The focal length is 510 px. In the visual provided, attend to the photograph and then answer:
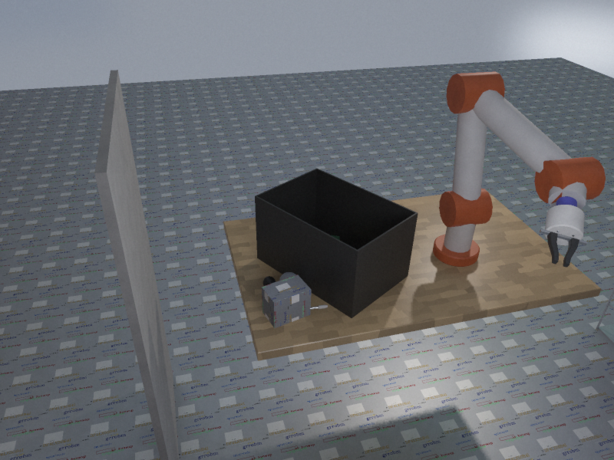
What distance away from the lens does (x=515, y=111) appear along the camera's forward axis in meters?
1.328

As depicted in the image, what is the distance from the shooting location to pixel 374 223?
5.029ft

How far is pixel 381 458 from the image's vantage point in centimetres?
179.8

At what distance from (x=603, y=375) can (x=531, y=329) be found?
336 millimetres

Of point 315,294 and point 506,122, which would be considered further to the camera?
point 315,294

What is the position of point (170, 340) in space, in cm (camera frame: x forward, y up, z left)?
(225.6, -48.5, 59.9)

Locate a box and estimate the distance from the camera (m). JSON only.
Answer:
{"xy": [286, 300], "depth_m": 1.301}

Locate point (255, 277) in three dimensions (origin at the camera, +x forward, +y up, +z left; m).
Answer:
(1.503, -0.141, 0.152)

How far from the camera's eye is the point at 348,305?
1354mm

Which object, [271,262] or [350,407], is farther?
[350,407]

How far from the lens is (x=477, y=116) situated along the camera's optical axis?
1391 mm

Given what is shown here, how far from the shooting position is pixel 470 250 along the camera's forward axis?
158.3cm

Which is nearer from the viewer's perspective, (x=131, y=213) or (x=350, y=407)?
(x=131, y=213)

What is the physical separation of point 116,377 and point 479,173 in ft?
5.238

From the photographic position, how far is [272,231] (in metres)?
1.472

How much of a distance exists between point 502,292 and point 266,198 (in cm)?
73.0

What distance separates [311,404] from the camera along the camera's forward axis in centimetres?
198.5

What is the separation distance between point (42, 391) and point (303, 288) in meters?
1.325
